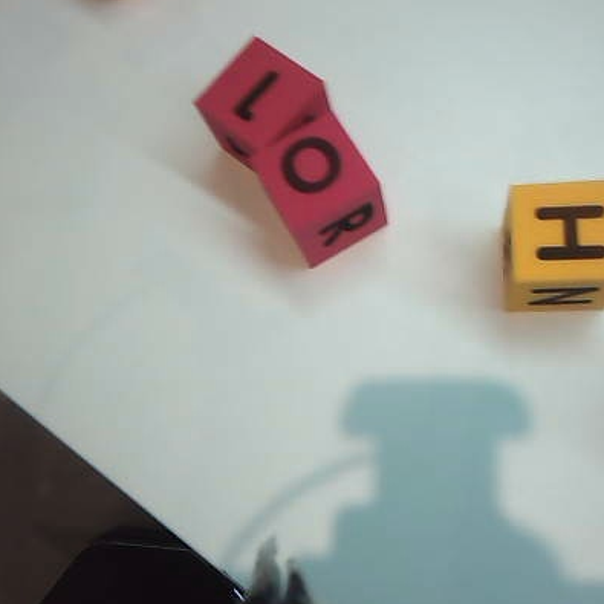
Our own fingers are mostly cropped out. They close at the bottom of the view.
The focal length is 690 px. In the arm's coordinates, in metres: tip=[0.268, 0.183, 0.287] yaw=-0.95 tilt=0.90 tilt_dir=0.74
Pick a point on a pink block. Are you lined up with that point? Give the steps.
Pink block: at (265, 95)
Going straight down, the gripper lands at: (403, 570)
Error right in the picture ≈ -0.067 m
Error up in the picture ≈ 0.231 m
Picture right, in the arm's axes = (cos(yaw), sin(yaw)) = (cos(-0.95), sin(-0.95)) = (0.582, -0.813)
Picture up, in the arm's axes = (-sin(yaw), cos(yaw)) = (0.813, 0.582)
Move = error right * picture right + error up * picture up = -0.067 * (0.582, -0.813) + 0.231 * (0.813, 0.582) = (0.149, 0.189) m
Goal = tip + move = (0.268, 0.183) + (0.149, 0.189) = (0.417, 0.372) m
Length of the move = sqrt(0.149^2 + 0.189^2) = 0.241 m
Lined up (within 0.02 m)? 0.241 >= 0.02, so no
